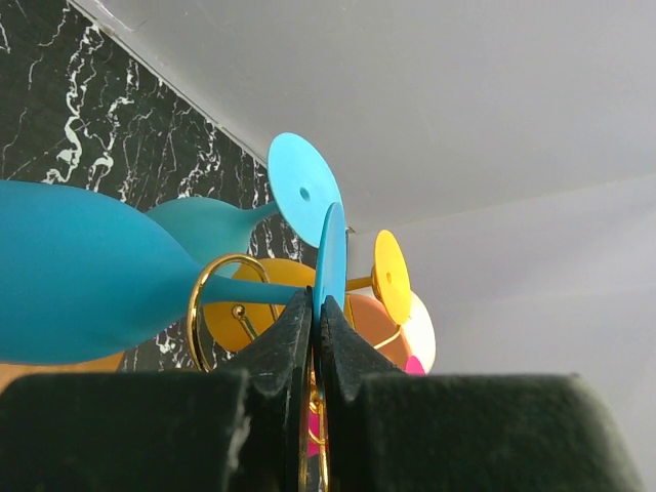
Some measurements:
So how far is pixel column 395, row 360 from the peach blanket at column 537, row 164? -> Not in this picture
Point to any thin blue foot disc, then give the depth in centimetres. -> column 330, row 251, 15.2 cm
